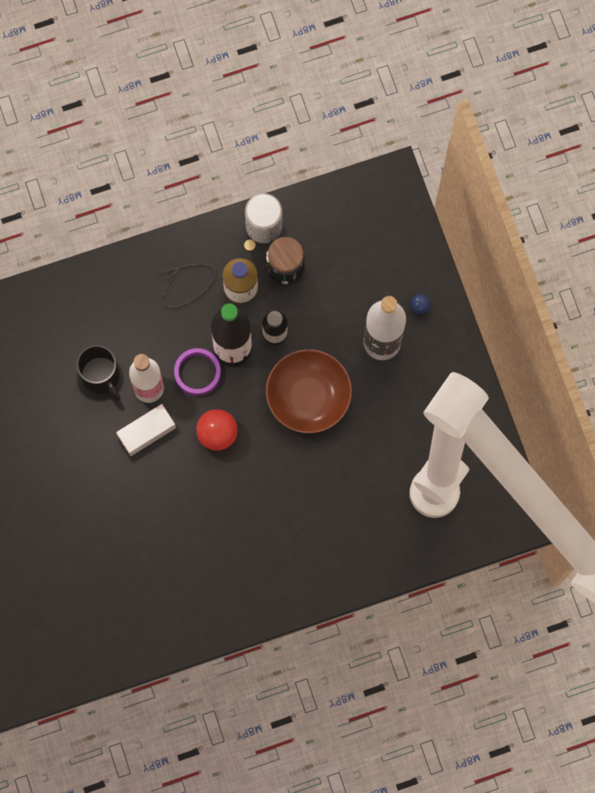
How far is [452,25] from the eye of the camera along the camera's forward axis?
551.5 cm

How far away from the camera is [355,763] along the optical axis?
511.7 centimetres

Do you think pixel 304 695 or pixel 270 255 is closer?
pixel 270 255

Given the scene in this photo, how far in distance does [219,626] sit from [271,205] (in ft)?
2.769

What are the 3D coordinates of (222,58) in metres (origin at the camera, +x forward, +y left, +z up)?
(5.493, 0.187, 0.848)

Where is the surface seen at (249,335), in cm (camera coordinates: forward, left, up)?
(428.0, 9.3, 11.9)

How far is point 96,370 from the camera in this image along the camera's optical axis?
4414mm

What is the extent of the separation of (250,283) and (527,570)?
1.256m

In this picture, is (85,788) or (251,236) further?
(85,788)

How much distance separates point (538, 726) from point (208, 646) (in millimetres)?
1153

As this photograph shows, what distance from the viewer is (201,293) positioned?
444.9cm

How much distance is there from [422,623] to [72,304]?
1.282m

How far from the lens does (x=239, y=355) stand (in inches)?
170.59

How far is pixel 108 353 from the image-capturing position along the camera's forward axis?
435.9 centimetres

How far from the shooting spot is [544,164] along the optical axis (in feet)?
17.840

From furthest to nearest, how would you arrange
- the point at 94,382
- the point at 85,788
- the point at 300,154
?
the point at 300,154 → the point at 85,788 → the point at 94,382

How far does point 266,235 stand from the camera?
441.6cm
